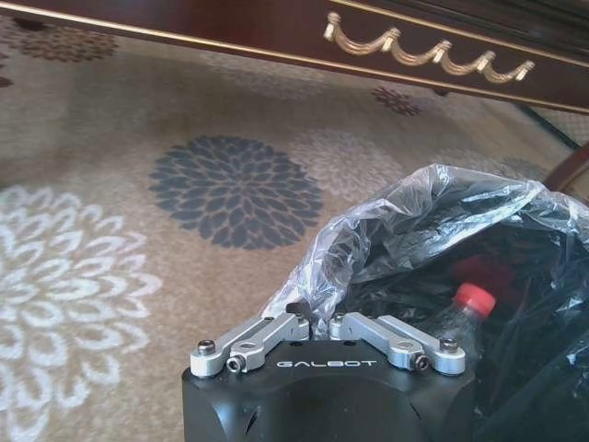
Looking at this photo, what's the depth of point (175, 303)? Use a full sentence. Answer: The depth of point (175, 303) is 57 centimetres.
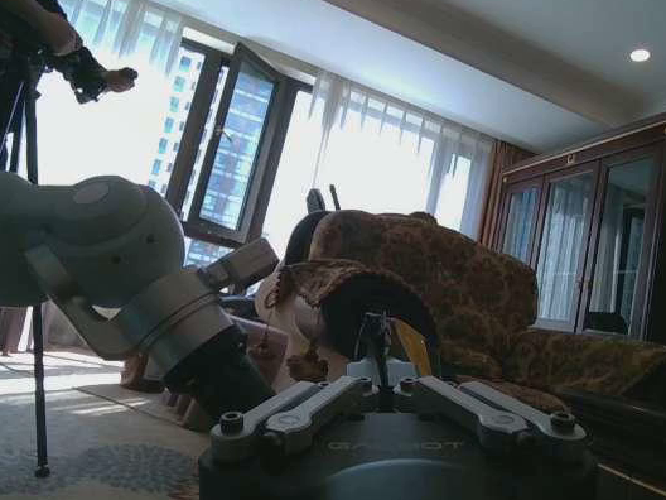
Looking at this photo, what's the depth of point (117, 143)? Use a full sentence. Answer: The depth of point (117, 143) is 347 centimetres.
